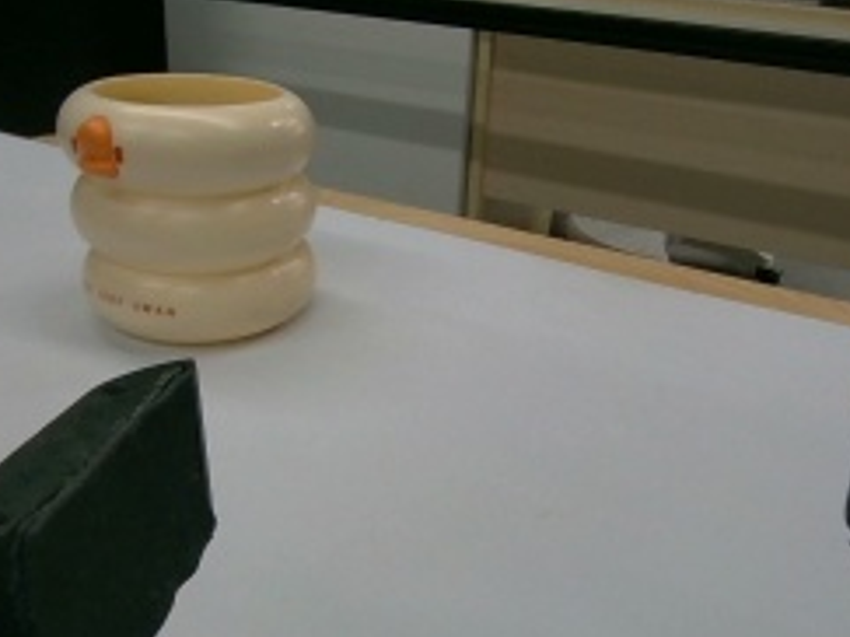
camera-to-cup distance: 29.6 cm.
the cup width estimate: 9.6 cm.
